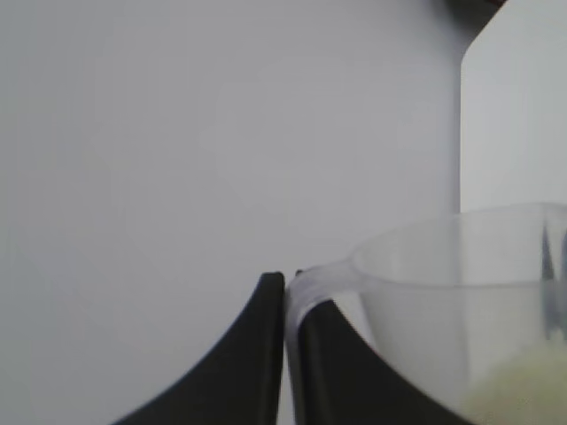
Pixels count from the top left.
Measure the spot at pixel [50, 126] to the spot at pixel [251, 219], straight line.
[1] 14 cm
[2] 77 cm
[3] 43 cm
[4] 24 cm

4

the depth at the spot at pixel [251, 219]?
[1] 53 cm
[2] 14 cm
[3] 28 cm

1

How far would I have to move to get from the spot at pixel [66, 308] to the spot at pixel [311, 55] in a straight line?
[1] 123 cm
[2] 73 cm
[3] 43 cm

3

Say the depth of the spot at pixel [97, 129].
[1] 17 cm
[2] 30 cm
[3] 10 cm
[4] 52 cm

4

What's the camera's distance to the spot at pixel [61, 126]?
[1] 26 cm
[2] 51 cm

2

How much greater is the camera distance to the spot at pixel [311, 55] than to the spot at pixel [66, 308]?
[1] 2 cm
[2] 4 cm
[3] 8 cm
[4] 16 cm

4

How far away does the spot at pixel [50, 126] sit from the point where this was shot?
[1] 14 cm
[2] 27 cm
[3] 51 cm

3

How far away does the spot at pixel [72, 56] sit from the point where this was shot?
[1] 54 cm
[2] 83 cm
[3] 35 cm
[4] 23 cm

1

